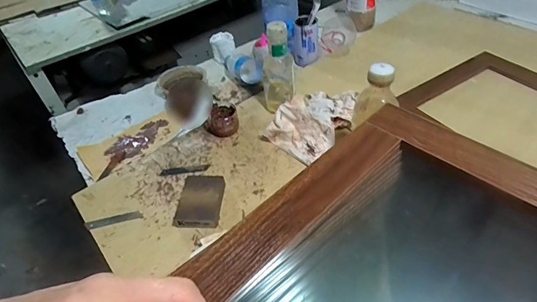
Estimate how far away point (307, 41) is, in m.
0.914
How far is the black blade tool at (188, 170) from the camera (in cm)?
70.9
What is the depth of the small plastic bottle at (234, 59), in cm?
97.5
